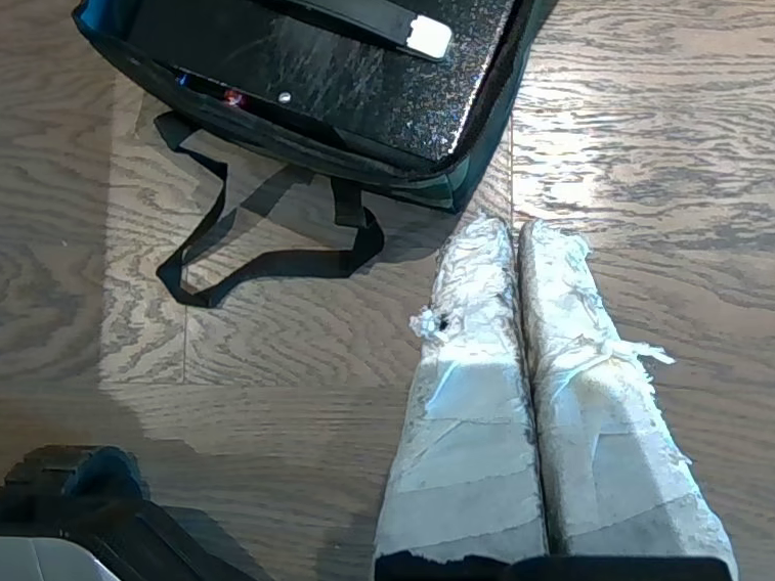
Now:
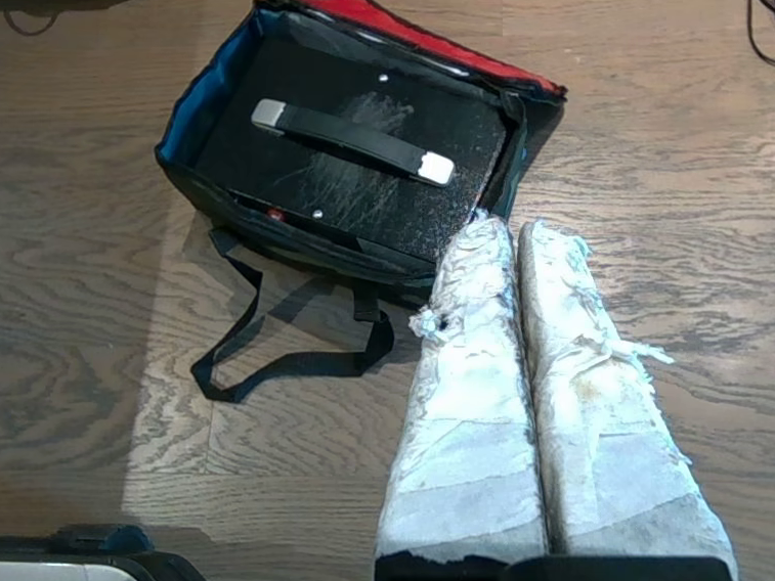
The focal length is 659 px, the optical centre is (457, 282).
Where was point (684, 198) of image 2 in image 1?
[729, 65]
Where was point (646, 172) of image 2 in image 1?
[685, 31]
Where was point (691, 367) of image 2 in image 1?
[722, 267]
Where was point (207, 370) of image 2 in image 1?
[176, 272]
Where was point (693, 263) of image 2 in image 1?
[733, 145]
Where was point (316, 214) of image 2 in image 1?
[283, 98]
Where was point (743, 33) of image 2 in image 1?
out of view
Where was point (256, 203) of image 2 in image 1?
[208, 83]
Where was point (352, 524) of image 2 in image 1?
[346, 436]
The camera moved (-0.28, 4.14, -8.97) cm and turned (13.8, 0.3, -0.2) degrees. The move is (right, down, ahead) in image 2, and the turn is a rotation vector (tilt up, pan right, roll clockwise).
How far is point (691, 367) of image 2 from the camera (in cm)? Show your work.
Match in image 1: (722, 267)
Lens distortion: small
Without the rotation = (722, 267) rotated by (-13.8, -0.3, 0.2) degrees = (724, 429)
Disparity in y = 429 - 367 = 62 px
Pixels from centre = 429 - 282 = 147 px
Depth = (focal length · move down - pixels from centre · move ahead) / disparity = (659 · 4.14 - 147 · (-8.97)) / 62 = (2728.26 - (-1318.59)) / 62 = 4046.85 / 62 = 65.3 cm
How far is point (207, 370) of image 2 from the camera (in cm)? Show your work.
Match in image 1: (176, 272)
Lens distortion: small
Without the rotation = (176, 272) rotated by (-13.8, -0.3, 0.2) degrees = (164, 432)
Disparity in y = 432 - 370 = 62 px
Pixels from centre = 432 - 282 = 150 px
Depth = (focal length · move down - pixels from centre · move ahead) / disparity = (659 · 4.14 - 150 · (-8.97)) / 62 = (2728.26 - (-1345.5)) / 62 = 4073.76 / 62 = 65.7 cm
